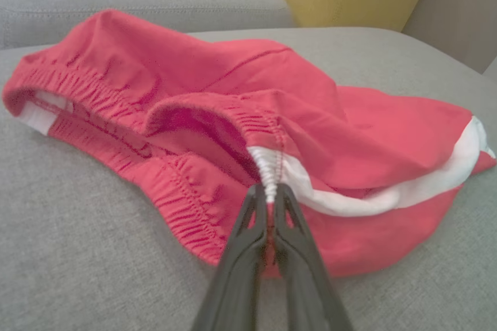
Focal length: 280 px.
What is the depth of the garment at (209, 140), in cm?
16.0
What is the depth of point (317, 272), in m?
0.069
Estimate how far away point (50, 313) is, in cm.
10.8
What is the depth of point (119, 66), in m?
0.149
